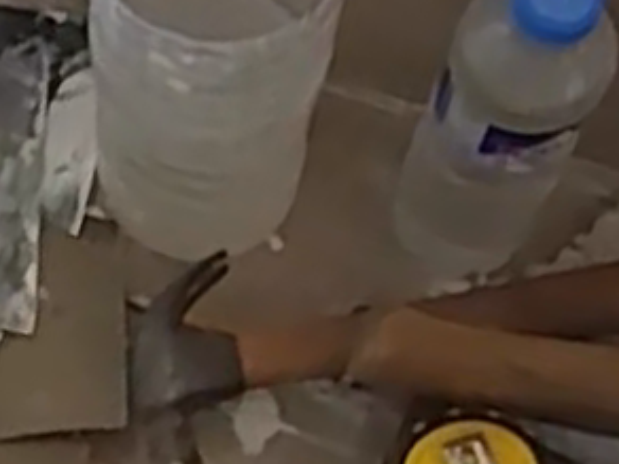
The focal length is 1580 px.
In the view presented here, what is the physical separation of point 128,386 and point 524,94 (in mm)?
226

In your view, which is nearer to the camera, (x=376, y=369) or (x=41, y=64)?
(x=376, y=369)

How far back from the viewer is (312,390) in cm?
75.3

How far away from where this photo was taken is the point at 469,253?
0.750m

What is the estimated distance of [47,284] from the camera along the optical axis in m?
0.739

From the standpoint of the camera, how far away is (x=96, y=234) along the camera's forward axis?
76.0 cm

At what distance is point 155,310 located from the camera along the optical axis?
0.717m

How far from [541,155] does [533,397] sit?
102 mm

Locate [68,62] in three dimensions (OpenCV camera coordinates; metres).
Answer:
(-0.121, -0.086, 0.790)

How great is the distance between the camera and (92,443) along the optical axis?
71.0 centimetres

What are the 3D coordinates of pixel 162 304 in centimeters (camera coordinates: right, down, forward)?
(-6.7, 3.3, 72.0)

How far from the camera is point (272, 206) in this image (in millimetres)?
731

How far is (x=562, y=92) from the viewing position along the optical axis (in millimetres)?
605

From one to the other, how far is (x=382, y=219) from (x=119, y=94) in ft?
0.655

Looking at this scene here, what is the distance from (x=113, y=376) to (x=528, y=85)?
0.235 metres

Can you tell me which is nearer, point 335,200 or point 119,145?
point 119,145

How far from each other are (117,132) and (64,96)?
0.142 meters

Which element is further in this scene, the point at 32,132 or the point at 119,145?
the point at 32,132

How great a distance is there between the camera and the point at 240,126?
611 millimetres

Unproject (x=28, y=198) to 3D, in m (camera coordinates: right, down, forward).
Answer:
(-0.137, -0.017, 0.760)

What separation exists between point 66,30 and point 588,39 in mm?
301
